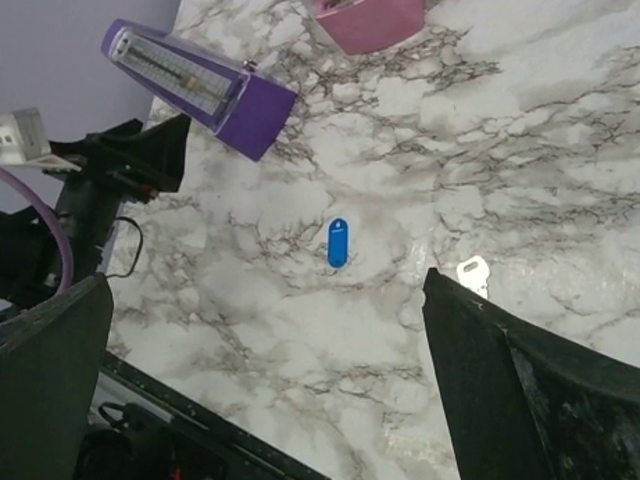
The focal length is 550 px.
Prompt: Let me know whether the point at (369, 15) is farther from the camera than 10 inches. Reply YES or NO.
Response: YES

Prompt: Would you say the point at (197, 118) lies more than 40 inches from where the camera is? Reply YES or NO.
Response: NO

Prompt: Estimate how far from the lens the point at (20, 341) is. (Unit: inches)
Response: 4 inches

